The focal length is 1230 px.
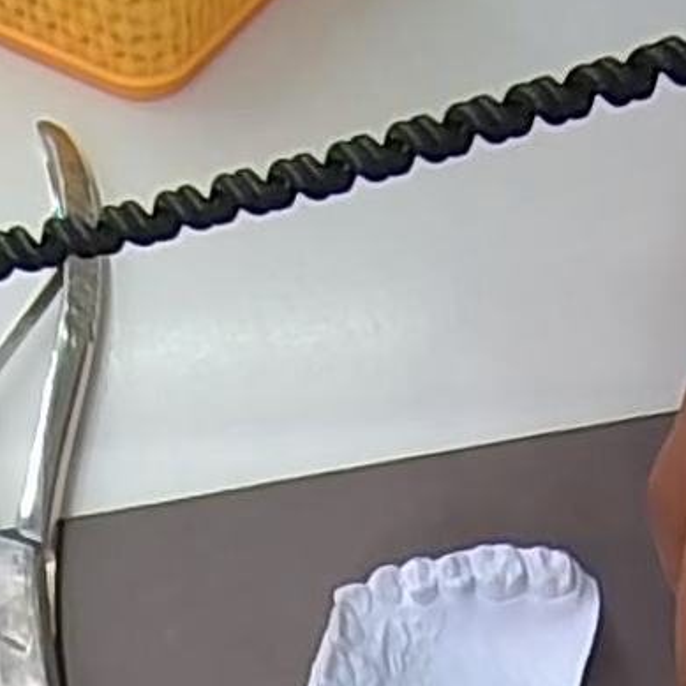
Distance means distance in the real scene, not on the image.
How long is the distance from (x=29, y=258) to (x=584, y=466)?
0.441 ft

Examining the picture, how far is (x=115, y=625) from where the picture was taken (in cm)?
24.8

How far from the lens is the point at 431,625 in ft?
0.797

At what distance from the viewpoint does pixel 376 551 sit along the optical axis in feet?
0.866

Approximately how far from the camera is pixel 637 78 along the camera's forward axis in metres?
0.216

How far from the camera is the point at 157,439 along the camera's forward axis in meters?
0.279

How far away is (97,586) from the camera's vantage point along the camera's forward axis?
253 mm

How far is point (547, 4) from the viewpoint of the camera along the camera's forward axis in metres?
0.403

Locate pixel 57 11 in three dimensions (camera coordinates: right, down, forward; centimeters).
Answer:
(-7.6, -8.8, 33.3)

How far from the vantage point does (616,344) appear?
0.308 m

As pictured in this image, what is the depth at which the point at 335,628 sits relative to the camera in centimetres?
23.3

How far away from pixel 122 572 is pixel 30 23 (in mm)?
165

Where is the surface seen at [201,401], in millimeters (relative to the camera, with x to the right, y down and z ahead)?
(-33, 14, 286)

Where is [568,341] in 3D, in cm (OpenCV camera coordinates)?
(5.6, 0.0, 30.8)
